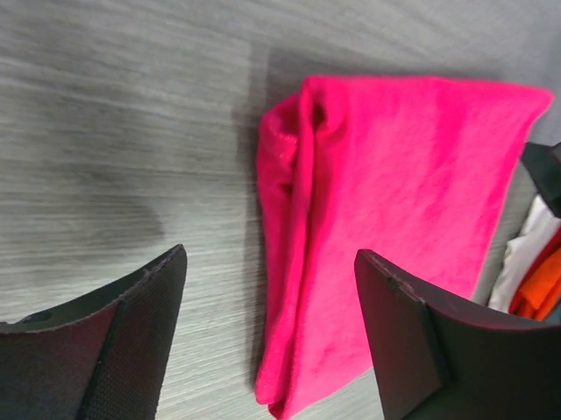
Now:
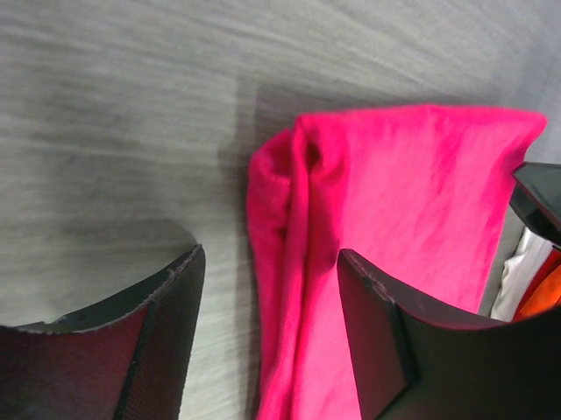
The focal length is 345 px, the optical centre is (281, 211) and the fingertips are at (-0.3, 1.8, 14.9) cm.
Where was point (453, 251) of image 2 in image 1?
[453, 223]
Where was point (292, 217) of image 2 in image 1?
[297, 174]
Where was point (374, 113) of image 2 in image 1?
[379, 81]
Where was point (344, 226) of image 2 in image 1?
[346, 186]
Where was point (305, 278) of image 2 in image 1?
[308, 232]
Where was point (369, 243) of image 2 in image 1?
[370, 206]
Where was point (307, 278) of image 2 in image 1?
[310, 232]
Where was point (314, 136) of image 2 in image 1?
[320, 98]
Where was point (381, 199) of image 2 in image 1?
[383, 164]
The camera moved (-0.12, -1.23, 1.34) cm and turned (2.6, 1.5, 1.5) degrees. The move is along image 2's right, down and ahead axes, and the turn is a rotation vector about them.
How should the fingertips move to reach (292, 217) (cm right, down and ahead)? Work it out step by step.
In image 1: (297, 174)
Lens distortion: small
With the camera's turn undone = (297, 174) rotated by (-2.6, -1.5, -1.5) degrees = (287, 190)
Shift in y = 190 - 217 = -27 px
Pixels from centre = 190 - 211 = -21 px
Depth = (focal length * move down - pixels from centre * move ahead) / shift = (345 * (-1.23) - (-21) * 1.34) / (-27) = (-424.35 - (-28.14)) / (-27) = -396.21 / (-27) = 14.7 cm
Right of the camera = (x - centre x) * depth / focal length = (292 - 281) * 14.7 / 345 = 0.5 cm
Down from the camera = (y - centre y) * depth / focal length = (217 - 211) * 14.7 / 345 = 0.3 cm
Offset = (right, down, depth) - fingertips = (0.5, 0.3, 14.7) - (-0.3, 1.8, 14.9) = (0.8, -1.5, -0.2) cm
Between the fingers? maybe
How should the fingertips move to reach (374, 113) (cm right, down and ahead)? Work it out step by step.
In image 1: (379, 81)
Lens distortion: small
With the camera's turn undone = (379, 81) rotated by (-2.6, -1.5, -1.5) degrees = (365, 97)
Shift in y = 97 - 113 = -16 px
Pixels from centre = 97 - 211 = -114 px
Depth = (focal length * move down - pixels from centre * move ahead) / shift = (345 * (-1.23) - (-114) * 1.34) / (-16) = (-424.35 - (-152.76)) / (-16) = -271.59 / (-16) = 17.0 cm
Right of the camera = (x - centre x) * depth / focal length = (374 - 281) * 17.0 / 345 = 4.6 cm
Down from the camera = (y - centre y) * depth / focal length = (113 - 211) * 17.0 / 345 = -4.8 cm
Offset = (right, down, depth) - fingertips = (4.6, -4.8, 17.0) - (-0.3, 1.8, 14.9) = (4.9, -6.6, 2.1) cm
Between the fingers? no
